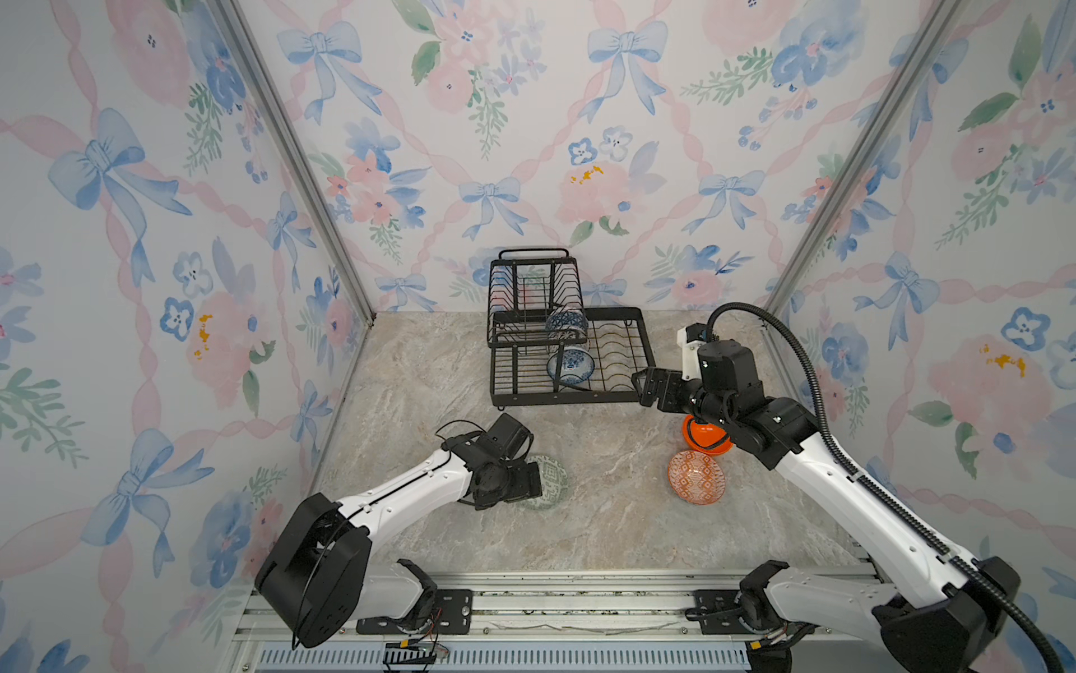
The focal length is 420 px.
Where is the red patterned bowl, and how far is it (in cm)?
(695, 476), 90.4 cm
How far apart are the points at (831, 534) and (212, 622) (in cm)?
114.0
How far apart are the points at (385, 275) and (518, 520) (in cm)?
74.0
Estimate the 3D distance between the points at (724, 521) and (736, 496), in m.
0.07
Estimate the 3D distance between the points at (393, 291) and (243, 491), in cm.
63.5
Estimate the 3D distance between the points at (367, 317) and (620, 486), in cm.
86.0
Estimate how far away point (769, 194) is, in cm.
97.3
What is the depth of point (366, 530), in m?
0.45
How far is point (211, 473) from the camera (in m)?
0.67
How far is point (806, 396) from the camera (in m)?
1.09
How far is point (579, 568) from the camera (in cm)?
80.5
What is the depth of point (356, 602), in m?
0.46
